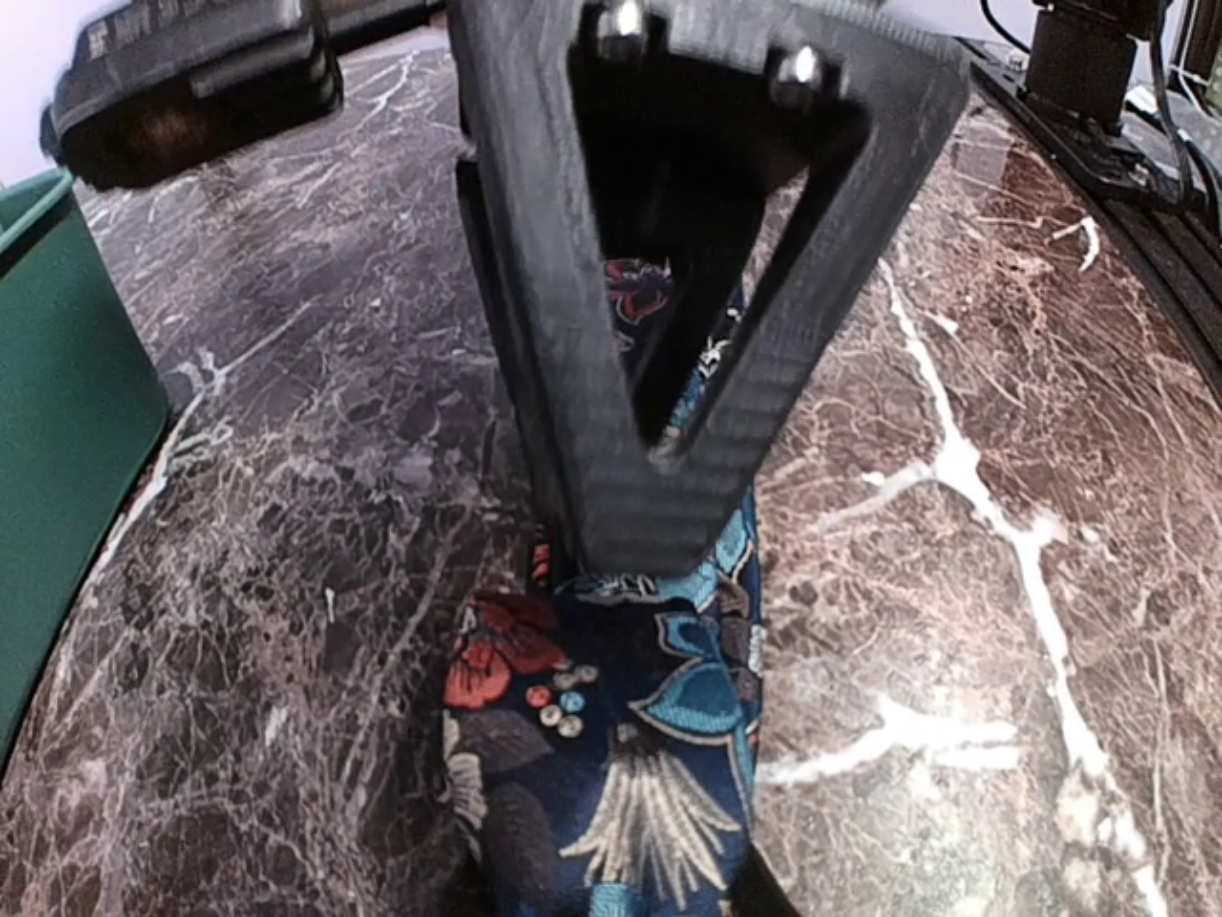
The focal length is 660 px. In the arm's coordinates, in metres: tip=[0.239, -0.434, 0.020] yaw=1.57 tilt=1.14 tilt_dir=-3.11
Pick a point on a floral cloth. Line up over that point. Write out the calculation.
Floral cloth: at (604, 692)
Where the gripper would land: (610, 808)
Offset right in the image ≈ 0.002 m
Offset up in the image ≈ 0.008 m
Image right, in the arm's axes = (cos(yaw), sin(yaw)) = (cos(1.57), sin(1.57)) = (0.001, 1.000)
Image up, in the arm's axes = (-sin(yaw), cos(yaw)) = (-1.000, 0.001)
Move = offset right × image right + offset up × image up = 0.002 × (0.001, 1.000) + 0.008 × (-1.000, 0.001) = (-0.008, 0.002) m
Target = tip + move = (0.239, -0.434) + (-0.008, 0.002) = (0.231, -0.432) m
Length of the move = √((-0.008)² + 0.002²) = 0.008 m
Lined up before the move (within 0.02 m)? 0.008 < 0.02, so yes
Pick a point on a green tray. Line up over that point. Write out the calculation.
Green tray: at (83, 400)
Where the gripper would land: (610, 808)
Offset right in the image ≈ -0.133 m
Offset up in the image ≈ 0.082 m
Image right, in the arm's axes = (cos(yaw), sin(yaw)) = (cos(1.57), sin(1.57)) = (0.001, 1.000)
Image up, in the arm's axes = (-sin(yaw), cos(yaw)) = (-1.000, 0.001)
Move = offset right × image right + offset up × image up = -0.133 × (0.001, 1.000) + 0.082 × (-1.000, 0.001) = (-0.082, -0.133) m
Target = tip + move = (0.239, -0.434) + (-0.082, -0.133) = (0.157, -0.567) m
Length of the move = √((-0.082)² + (-0.133)²) = 0.156 m
Lined up before the move (within 0.02 m)? 0.156 ≥ 0.02, so no
